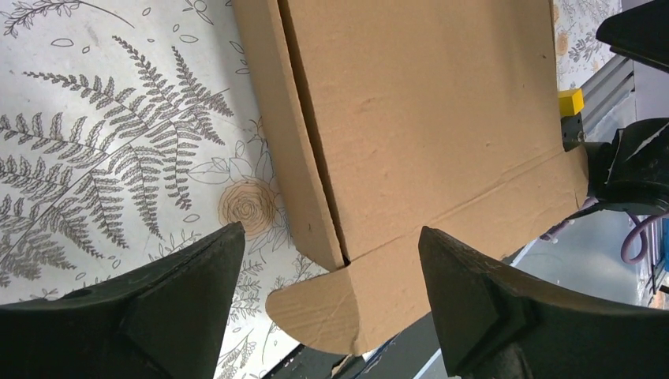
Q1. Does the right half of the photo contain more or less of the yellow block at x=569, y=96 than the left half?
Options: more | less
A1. more

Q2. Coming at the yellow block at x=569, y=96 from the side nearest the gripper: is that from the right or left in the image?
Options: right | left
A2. left

